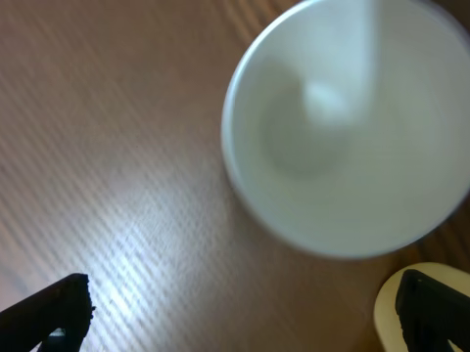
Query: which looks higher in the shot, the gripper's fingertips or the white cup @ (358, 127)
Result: The white cup @ (358, 127).
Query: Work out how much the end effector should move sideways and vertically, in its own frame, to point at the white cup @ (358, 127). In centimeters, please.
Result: 6.2 cm right, then 2.4 cm up.
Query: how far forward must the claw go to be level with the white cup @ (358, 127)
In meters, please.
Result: 0.085 m.
